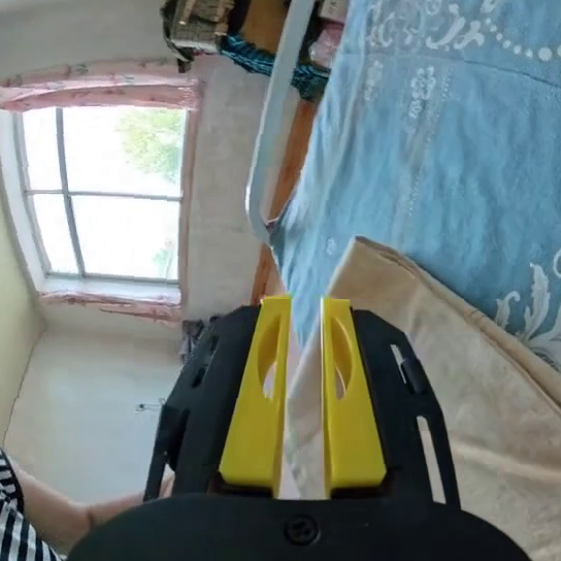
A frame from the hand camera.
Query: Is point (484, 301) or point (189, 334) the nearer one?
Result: Point (484, 301).
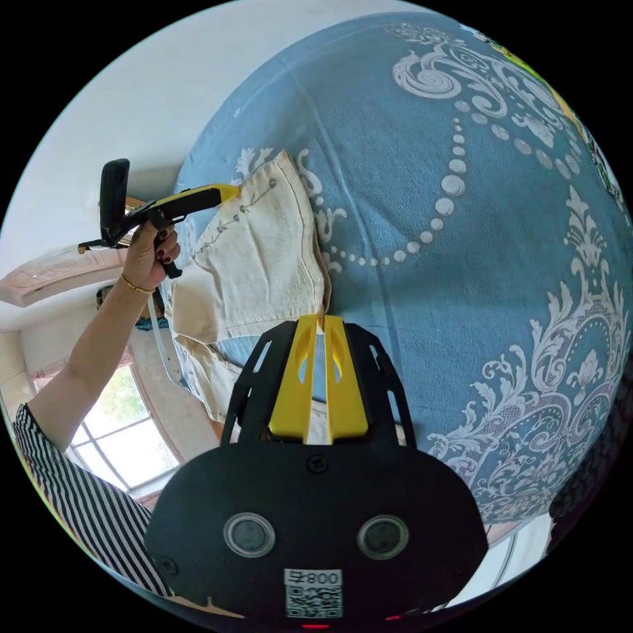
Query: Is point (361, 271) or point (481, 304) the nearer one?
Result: Point (481, 304).
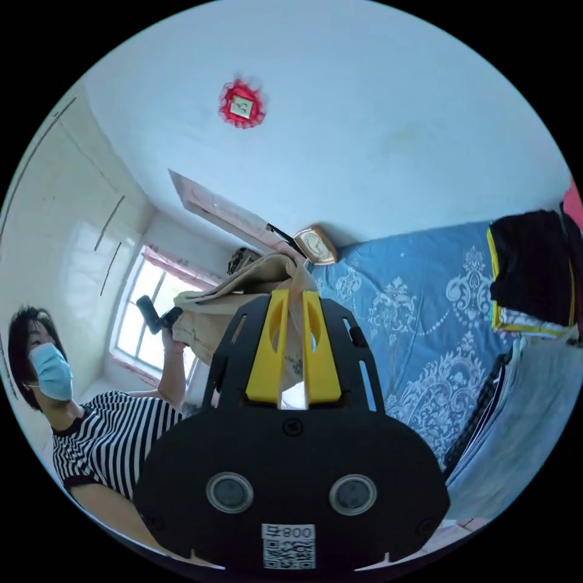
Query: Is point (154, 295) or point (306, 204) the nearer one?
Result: Point (306, 204).
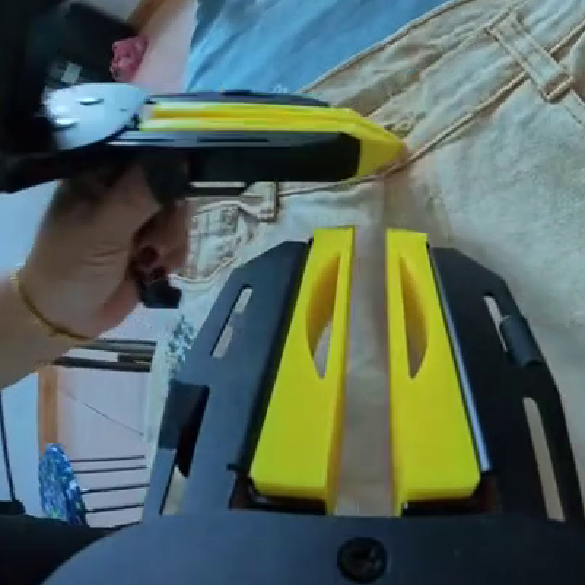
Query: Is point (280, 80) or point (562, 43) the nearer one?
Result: Point (562, 43).
